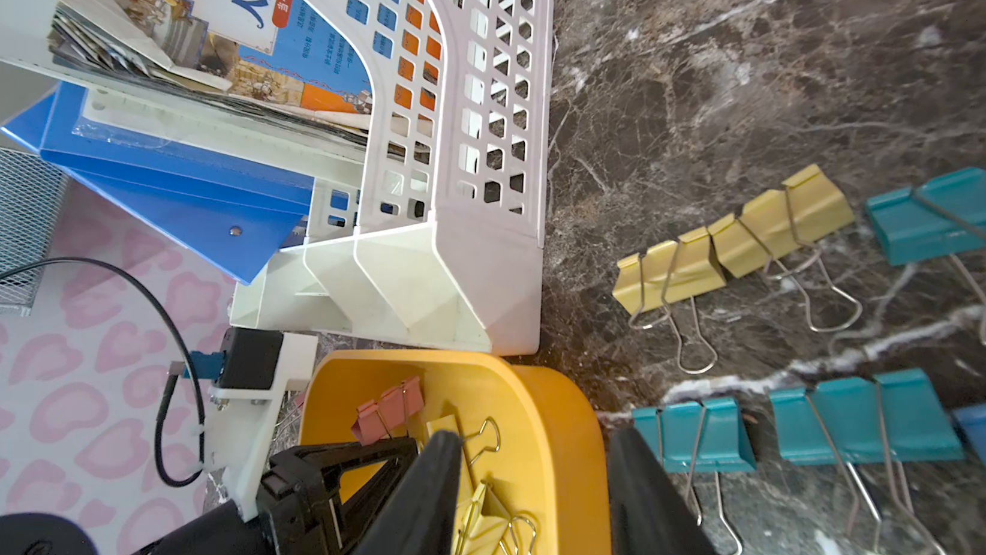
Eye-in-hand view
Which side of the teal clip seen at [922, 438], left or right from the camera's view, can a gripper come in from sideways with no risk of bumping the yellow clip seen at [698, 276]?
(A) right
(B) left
A

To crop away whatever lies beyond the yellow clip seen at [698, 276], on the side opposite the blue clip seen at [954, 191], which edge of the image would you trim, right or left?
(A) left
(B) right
A

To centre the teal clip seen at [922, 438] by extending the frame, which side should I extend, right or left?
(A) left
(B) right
B

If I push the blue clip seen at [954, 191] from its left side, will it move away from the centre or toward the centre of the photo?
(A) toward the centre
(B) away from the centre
B

